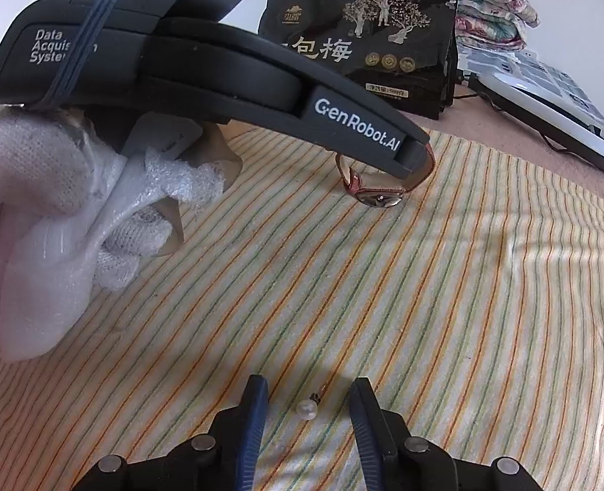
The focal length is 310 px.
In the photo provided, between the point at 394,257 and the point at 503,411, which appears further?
the point at 394,257

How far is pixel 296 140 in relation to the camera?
25.2 cm

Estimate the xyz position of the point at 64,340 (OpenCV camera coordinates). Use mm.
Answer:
(-142, 49, 141)

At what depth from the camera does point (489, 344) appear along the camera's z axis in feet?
0.398

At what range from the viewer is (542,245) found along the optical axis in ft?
0.522

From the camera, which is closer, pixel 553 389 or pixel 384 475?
pixel 384 475

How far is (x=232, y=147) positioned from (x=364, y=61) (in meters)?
0.173

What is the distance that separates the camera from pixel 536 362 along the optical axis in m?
0.112

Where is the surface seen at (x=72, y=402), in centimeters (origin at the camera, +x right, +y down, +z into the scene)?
(-12.1, 7.5, 11.5)

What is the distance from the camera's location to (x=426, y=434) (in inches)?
3.92

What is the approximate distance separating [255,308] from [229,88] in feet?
0.355

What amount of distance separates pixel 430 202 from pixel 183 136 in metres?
0.160

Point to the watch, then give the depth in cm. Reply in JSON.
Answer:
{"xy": [376, 193], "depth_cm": 19.3}

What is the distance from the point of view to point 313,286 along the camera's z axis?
0.496 feet

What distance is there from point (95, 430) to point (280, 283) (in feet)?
0.395

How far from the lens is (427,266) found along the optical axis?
154 millimetres

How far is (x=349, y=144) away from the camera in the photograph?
0.255 feet

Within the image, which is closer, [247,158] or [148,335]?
[148,335]

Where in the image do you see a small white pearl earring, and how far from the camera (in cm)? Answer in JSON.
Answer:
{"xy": [307, 410], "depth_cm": 11.0}
